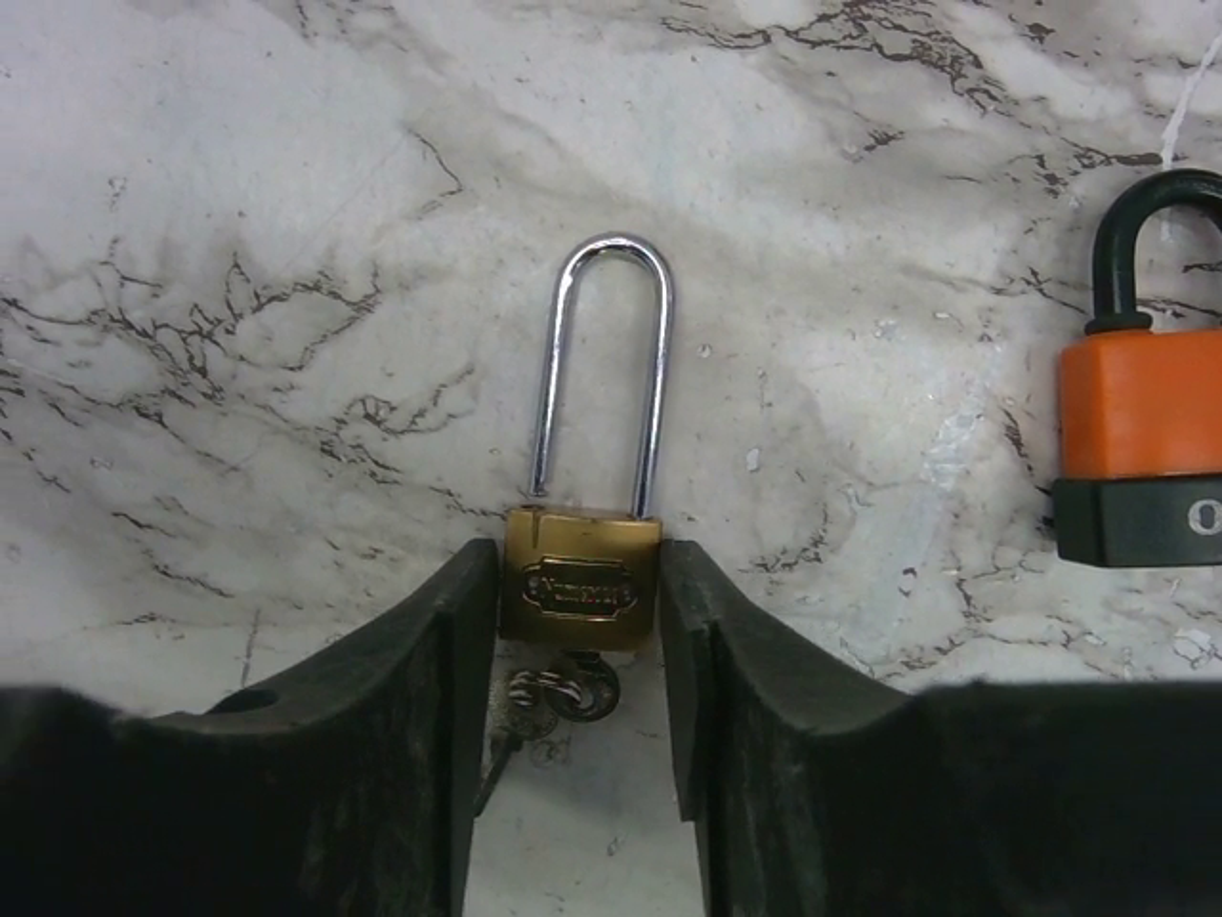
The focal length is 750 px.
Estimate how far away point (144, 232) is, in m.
0.15
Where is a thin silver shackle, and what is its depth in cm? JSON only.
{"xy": [613, 243], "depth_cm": 14.7}
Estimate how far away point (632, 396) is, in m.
0.15
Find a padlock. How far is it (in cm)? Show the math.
Position in the image: (1138, 488)
Edges: (1137, 184), (1137, 566)
Span in the image = 566 - 184 = 382 px
Actual span ≈ 7.0 cm
Depth = focal length * actual span / span in the image = 750 * 7.0 / 382 = 13.7 cm
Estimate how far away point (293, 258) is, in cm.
14.9
